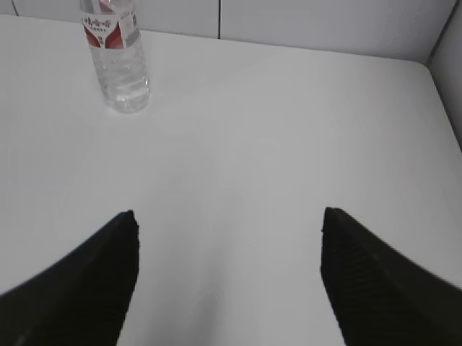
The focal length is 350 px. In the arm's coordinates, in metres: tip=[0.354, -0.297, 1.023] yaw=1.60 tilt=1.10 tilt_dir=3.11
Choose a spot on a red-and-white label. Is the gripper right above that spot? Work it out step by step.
Red-and-white label: pixel (108, 32)
Where the gripper would land: below the picture
Gap right in the picture ~ -0.124 m
Gap up in the picture ~ 0.343 m
Picture right, in the arm's axes = (cos(yaw), sin(yaw)) = (cos(1.60), sin(1.60)) = (-0.029, 1.000)
Picture up, in the arm's axes = (-sin(yaw), cos(yaw)) = (-1.000, -0.029)
Move = gap right * picture right + gap up * picture up = -0.124 * (-0.029, 1.000) + 0.343 * (-1.000, -0.029) = (-0.339, -0.134) m
Goal = tip + move = (0.354, -0.297) + (-0.339, -0.134) = (0.015, -0.431) m
Length of the move = sqrt((-0.339)**2 + (-0.134)**2) = 0.365 m
Lined up (within 0.02 m)? 0.365 >= 0.02, so no
